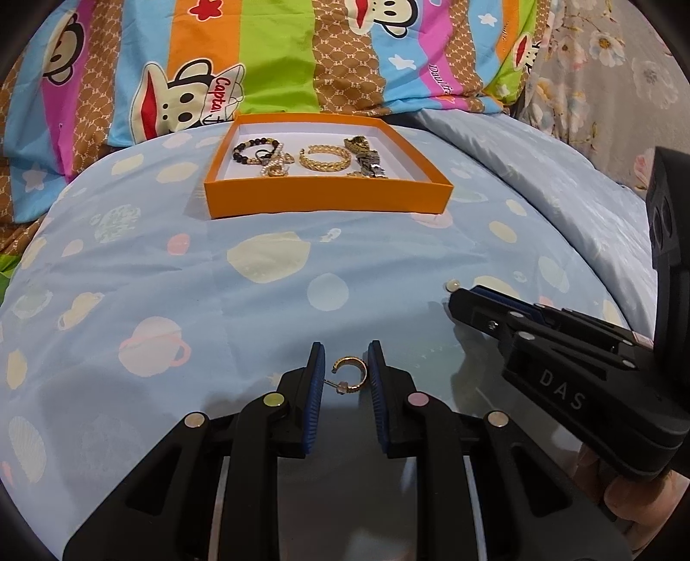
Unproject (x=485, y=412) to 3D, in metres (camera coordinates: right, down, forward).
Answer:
(0.078, 0.073, 0.118)

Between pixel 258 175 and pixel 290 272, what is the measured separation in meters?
0.135

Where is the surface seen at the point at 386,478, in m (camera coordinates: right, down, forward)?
(0.019, 0.089, 0.095)

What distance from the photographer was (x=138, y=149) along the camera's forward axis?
0.901 ft

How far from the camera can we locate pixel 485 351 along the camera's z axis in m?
0.144

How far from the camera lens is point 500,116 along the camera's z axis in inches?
25.27

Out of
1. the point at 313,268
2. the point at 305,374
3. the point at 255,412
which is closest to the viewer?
the point at 255,412

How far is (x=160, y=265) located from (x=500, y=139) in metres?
0.586

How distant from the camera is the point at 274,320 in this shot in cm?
14.1

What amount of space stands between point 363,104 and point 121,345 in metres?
0.532

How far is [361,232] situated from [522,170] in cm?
32.8

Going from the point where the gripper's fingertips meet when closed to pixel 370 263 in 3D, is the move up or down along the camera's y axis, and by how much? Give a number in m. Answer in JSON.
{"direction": "up", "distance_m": 0.046}

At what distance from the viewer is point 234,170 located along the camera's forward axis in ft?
0.790

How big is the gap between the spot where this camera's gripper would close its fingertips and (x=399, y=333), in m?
0.035

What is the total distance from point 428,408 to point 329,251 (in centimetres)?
12.7

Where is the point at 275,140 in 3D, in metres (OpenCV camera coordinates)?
(-0.086, -0.174, 0.290)

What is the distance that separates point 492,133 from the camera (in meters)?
0.431

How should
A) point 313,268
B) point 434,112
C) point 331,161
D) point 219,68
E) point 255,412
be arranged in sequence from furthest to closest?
1. point 434,112
2. point 219,68
3. point 331,161
4. point 313,268
5. point 255,412

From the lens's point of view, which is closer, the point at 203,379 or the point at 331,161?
the point at 203,379

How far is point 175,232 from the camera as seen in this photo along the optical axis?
17.2cm

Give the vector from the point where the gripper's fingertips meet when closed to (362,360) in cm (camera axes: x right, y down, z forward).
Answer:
(0.9, 0.6, 0.1)

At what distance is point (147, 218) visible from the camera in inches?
7.04

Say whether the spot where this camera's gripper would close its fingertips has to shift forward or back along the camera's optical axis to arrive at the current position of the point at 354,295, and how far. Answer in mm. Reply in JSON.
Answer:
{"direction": "forward", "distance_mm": 29}

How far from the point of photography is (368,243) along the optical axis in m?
0.191

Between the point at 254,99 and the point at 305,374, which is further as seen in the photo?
the point at 254,99

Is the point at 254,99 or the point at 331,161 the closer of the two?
the point at 331,161
